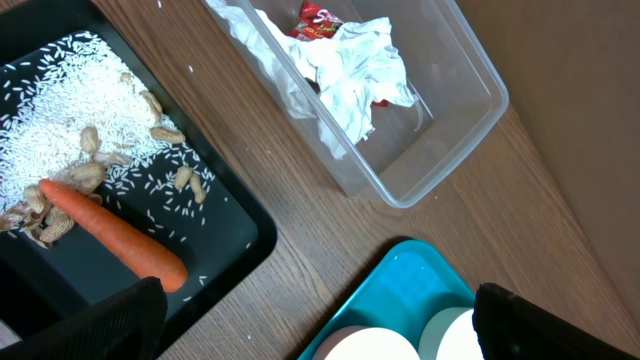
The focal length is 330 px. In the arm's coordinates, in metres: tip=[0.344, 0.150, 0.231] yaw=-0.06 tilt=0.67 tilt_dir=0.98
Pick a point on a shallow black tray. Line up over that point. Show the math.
Shallow black tray: at (235, 249)
Going straight down, the gripper lands at: (228, 240)
Error right in the image ≈ 0.008 m
Error up in the image ≈ -0.009 m
Image right, in the arm's axes = (cos(yaw), sin(yaw)) = (cos(-0.06), sin(-0.06)) = (0.998, -0.060)
Image up, in the arm's axes = (-sin(yaw), cos(yaw)) = (0.060, 0.998)
Move = error right × image right + error up × image up = 0.008 × (0.998, -0.060) + (-0.009) × (0.060, 0.998) = (0.007, -0.009) m
Target = tip + move = (0.344, 0.150) + (0.007, -0.009) = (0.351, 0.141) m
Distance to move = √(0.007² + (-0.009)²) = 0.011 m
Lined up to begin with (within 0.02 m)? 0.011 < 0.02, so yes
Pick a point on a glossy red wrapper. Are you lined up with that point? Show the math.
Glossy red wrapper: at (320, 15)
Going straight down, the gripper lands at: (228, 240)
Error right in the image ≈ 0.074 m
Error up in the image ≈ 0.223 m
Image right, in the arm's axes = (cos(yaw), sin(yaw)) = (cos(-0.06), sin(-0.06)) = (0.998, -0.060)
Image up, in the arm's axes = (-sin(yaw), cos(yaw)) = (0.060, 0.998)
Move = error right × image right + error up × image up = 0.074 × (0.998, -0.060) + 0.223 × (0.060, 0.998) = (0.087, 0.218) m
Target = tip + move = (0.344, 0.150) + (0.087, 0.218) = (0.431, 0.368) m
Distance to move = √(0.087² + 0.218²) = 0.235 m
Lined up (within 0.02 m)? 0.235 ≥ 0.02, so no
